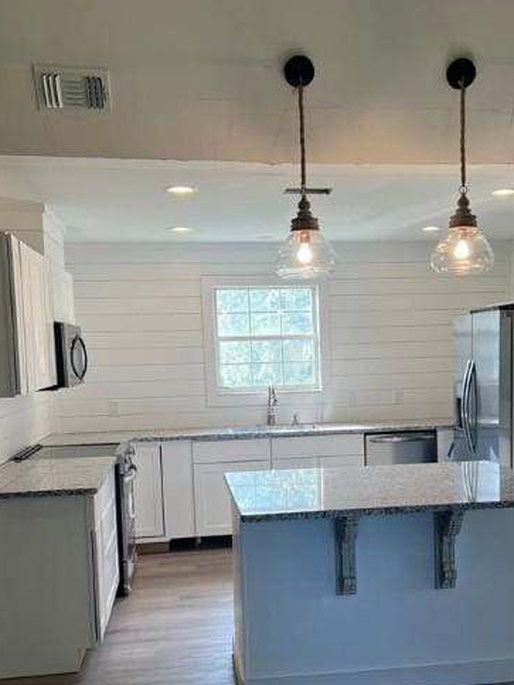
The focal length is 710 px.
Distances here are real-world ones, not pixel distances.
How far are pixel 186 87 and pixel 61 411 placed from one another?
3627mm

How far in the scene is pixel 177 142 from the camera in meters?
3.21

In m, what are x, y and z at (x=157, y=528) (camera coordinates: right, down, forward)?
(-0.76, 1.44, 5.45)

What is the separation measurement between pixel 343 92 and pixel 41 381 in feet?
7.27

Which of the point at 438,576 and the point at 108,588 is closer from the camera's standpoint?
the point at 438,576

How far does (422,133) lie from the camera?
127 inches

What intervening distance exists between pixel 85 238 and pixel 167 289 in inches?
30.4

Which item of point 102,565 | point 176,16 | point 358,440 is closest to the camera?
point 176,16

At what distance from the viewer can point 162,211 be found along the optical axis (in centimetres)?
483

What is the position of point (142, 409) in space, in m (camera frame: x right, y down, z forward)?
(-0.97, 0.58, 6.10)

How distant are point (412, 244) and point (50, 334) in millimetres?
3377

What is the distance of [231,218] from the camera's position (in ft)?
16.7

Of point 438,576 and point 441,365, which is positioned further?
point 441,365

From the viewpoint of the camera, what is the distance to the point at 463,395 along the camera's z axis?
5104 millimetres

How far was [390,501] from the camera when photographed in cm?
271

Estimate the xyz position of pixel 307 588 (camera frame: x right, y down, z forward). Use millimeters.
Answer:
(221, 1074, 3015)

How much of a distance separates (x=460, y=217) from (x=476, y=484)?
1181 millimetres

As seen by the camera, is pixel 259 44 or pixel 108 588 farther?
pixel 108 588

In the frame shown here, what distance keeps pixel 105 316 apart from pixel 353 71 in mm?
3651

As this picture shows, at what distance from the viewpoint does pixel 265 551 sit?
300cm

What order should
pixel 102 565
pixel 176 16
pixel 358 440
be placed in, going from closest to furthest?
pixel 176 16 < pixel 102 565 < pixel 358 440

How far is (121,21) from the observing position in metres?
2.78

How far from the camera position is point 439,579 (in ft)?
9.96
